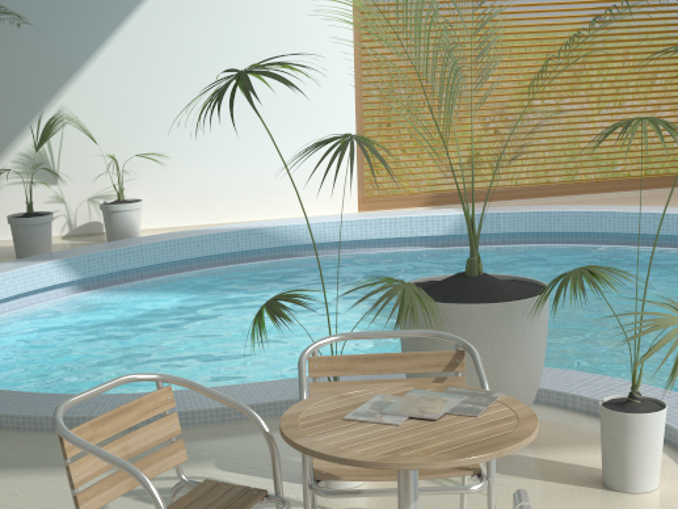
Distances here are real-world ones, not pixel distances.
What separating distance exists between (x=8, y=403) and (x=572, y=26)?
14449mm

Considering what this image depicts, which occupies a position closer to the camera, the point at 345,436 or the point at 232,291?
the point at 345,436

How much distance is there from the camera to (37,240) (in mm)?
10185

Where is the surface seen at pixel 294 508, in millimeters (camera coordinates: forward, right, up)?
(4414, -170, -974)

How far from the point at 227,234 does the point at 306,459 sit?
723 cm

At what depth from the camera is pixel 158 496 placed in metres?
3.09

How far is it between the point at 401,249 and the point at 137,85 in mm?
3009

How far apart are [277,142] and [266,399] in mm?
6430

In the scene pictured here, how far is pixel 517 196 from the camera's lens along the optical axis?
1265 cm

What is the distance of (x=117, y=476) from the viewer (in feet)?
11.3

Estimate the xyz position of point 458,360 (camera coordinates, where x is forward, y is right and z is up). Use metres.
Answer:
(4.04, 0.41, -0.37)

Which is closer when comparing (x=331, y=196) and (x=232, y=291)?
(x=232, y=291)

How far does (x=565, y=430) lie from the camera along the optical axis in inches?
206

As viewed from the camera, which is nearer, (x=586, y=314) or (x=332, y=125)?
(x=586, y=314)

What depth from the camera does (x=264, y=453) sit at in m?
5.03

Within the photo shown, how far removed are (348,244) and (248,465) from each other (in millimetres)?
6566

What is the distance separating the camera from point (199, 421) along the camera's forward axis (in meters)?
5.43

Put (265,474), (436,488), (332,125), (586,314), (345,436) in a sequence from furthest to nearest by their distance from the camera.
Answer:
(332,125) → (586,314) → (265,474) → (436,488) → (345,436)

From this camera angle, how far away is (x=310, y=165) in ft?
38.8

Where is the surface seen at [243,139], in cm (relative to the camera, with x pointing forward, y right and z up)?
(1162, -95, 113)

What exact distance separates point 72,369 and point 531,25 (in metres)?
7.18

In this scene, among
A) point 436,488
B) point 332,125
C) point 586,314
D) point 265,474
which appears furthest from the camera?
point 332,125

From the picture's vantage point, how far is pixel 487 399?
131 inches
